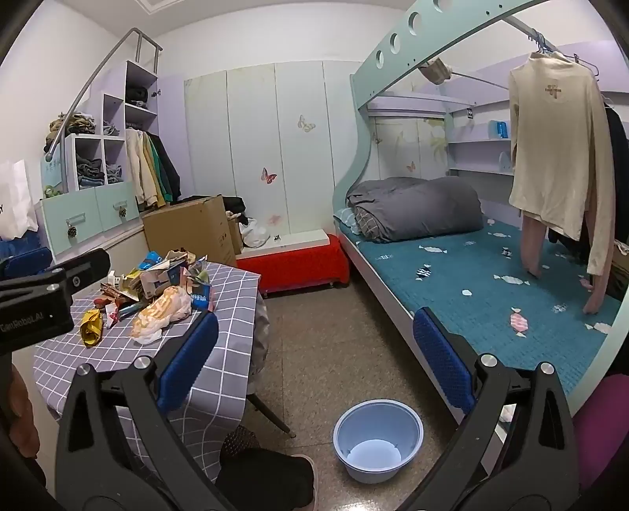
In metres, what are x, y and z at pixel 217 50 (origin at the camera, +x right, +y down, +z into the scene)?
(-0.857, -1.667, 1.473)

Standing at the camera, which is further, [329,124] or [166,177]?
[329,124]

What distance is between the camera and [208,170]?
1775 millimetres

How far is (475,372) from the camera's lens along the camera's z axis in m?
0.062

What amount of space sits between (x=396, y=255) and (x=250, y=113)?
1.529m

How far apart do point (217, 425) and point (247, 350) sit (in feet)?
0.418

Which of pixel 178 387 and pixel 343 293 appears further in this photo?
pixel 343 293

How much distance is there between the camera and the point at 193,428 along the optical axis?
0.236 meters

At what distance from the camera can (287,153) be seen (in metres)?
1.834

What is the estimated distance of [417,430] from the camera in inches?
18.53

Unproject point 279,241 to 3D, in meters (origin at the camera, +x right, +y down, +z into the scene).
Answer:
(-0.284, -0.007, 1.841)

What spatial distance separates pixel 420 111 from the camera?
179.6 centimetres

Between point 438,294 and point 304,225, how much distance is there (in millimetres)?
1372

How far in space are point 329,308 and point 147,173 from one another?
1512mm

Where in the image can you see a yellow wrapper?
[91,332]

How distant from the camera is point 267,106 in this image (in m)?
1.697

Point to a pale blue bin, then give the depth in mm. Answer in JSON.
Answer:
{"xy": [377, 436], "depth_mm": 644}

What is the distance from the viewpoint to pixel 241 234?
5.708 feet

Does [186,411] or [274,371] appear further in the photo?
[274,371]
